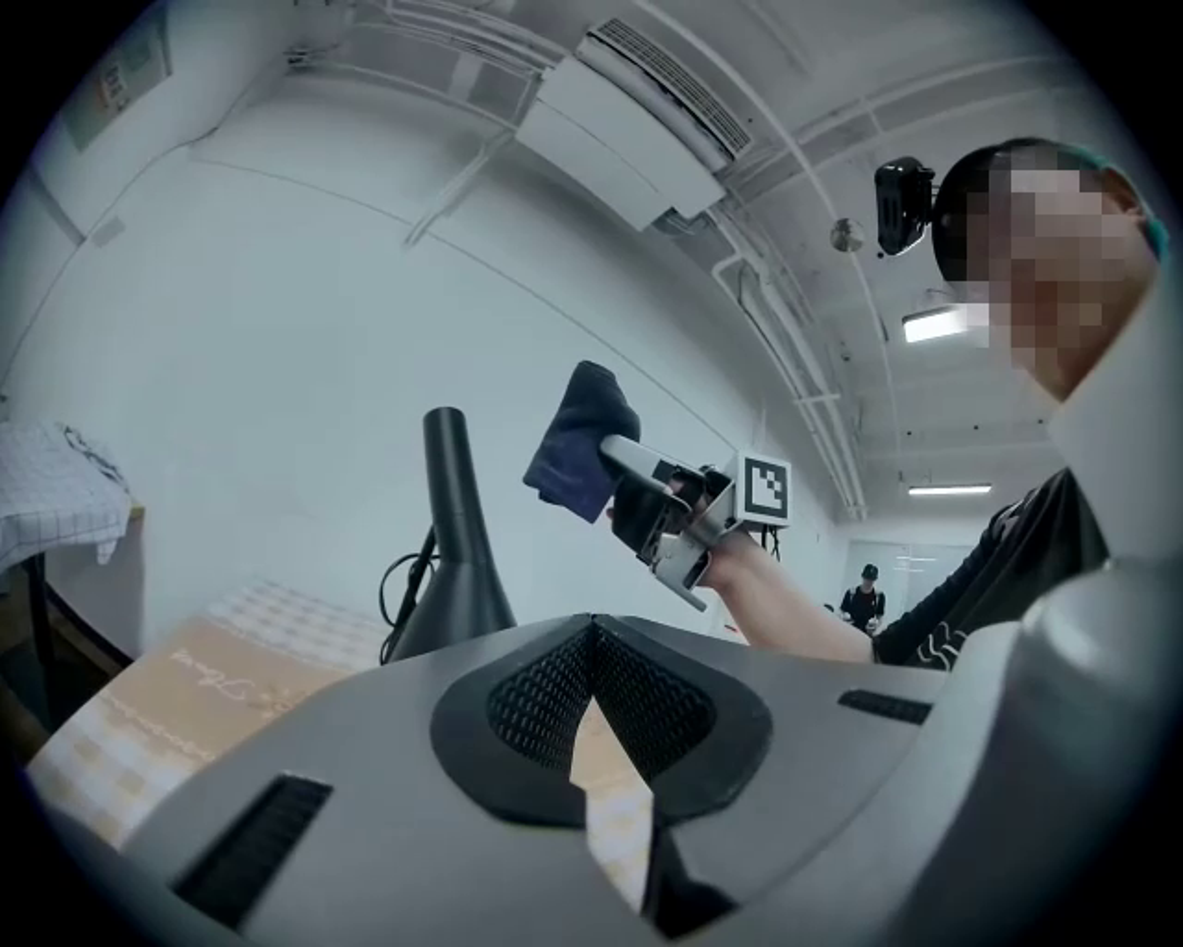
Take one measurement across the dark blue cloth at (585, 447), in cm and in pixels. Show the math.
Physical size ≈ 13.3 cm
Opposite edges: (559, 504), (616, 384)
Apparent size = √((616 - 559)² + (504 - 384)²) = 133 px
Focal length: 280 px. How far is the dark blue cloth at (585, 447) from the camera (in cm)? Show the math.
Distance = focal length × physical size / apparent size = 280 × 13.3 / 133 = 28.0 cm
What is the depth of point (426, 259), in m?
0.88
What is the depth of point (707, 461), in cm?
176.7
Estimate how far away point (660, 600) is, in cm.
144.9
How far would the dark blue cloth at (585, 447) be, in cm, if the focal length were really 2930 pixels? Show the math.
Distance = focal length × physical size / apparent size = 2930 × 13.3 / 133 = 293.0 cm
